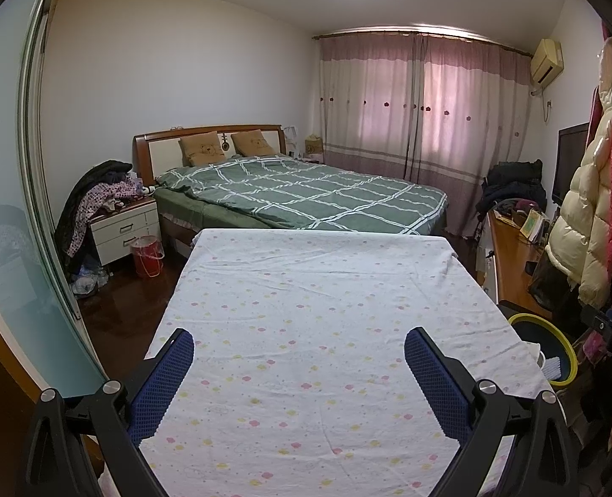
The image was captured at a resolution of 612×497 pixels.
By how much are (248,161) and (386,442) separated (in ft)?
8.348

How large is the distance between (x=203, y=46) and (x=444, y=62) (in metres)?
2.726

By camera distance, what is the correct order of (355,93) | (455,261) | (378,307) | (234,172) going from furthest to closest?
(355,93) → (234,172) → (455,261) → (378,307)

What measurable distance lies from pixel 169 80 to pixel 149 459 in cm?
272.3

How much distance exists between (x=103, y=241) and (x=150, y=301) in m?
0.612

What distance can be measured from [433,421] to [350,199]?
1.540m

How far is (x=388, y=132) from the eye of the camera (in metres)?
2.954

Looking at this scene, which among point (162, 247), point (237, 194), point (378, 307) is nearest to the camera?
point (378, 307)

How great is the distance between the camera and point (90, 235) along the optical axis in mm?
1415

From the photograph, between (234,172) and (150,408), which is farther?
(234,172)

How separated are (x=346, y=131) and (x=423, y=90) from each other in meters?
1.215

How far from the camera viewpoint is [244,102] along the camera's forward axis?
2614mm

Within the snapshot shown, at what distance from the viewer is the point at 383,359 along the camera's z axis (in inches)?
12.25

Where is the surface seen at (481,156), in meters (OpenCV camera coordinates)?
(2.025, -1.077, 2.375)

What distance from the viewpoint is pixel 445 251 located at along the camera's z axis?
58.4cm

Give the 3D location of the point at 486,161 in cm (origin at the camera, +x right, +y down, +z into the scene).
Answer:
(208.9, -102.9, 235.4)

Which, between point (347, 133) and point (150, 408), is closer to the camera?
point (150, 408)

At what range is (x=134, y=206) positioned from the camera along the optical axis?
1.635 metres

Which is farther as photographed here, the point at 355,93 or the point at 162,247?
the point at 355,93

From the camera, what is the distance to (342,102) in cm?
316.7

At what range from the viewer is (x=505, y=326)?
0.361 meters

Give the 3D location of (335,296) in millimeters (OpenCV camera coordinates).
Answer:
(49, 80, 431)

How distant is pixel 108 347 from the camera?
41.74 inches
